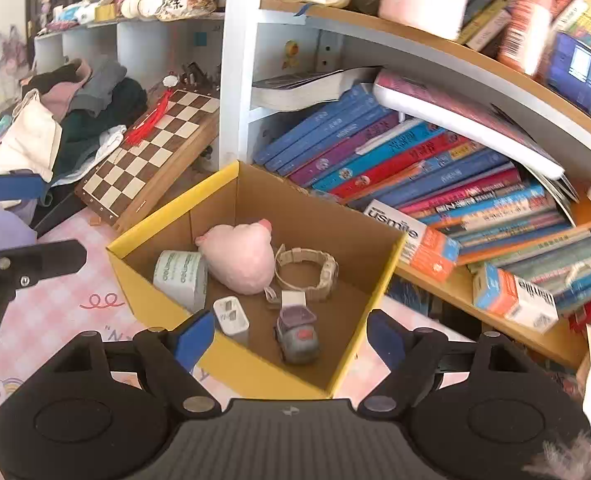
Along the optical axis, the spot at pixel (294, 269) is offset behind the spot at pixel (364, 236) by 61mm.
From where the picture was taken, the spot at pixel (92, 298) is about 337mm away.
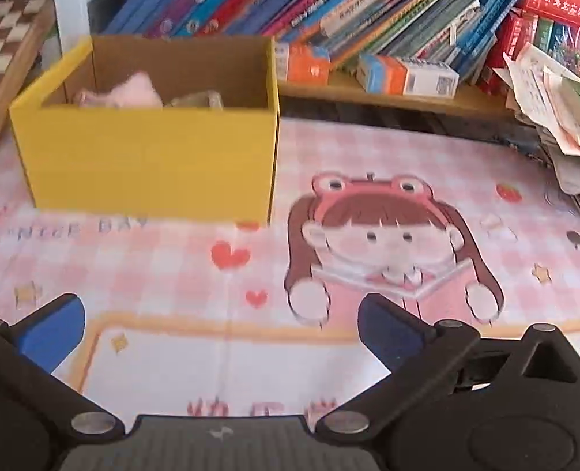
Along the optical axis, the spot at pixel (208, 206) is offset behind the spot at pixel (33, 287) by 72mm.
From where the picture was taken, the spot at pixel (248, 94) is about 526mm away.
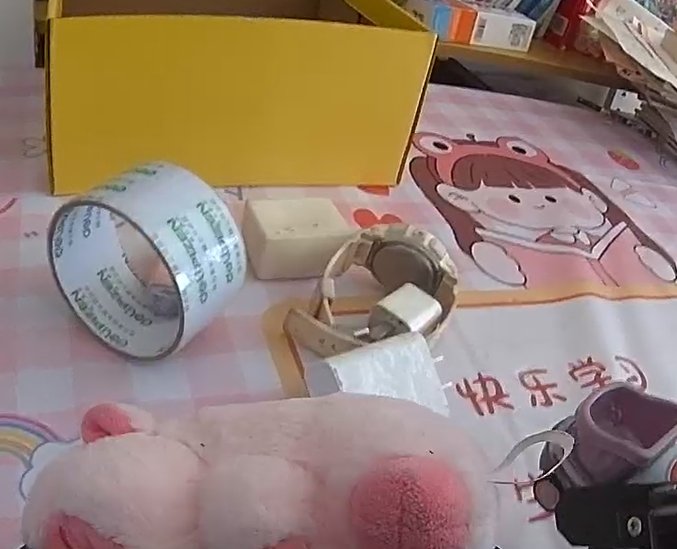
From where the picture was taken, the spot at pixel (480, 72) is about 924mm away.
